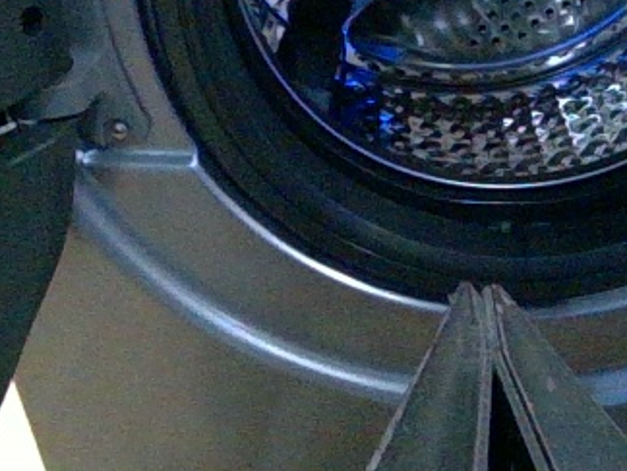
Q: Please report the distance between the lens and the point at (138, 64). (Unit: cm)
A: 37.7 centimeters
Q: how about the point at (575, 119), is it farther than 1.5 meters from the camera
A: nope
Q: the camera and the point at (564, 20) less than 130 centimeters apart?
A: yep
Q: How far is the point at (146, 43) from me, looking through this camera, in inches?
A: 14.6 inches
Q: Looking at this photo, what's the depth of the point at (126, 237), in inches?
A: 17.5 inches
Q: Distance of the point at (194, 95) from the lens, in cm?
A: 39.2 centimeters
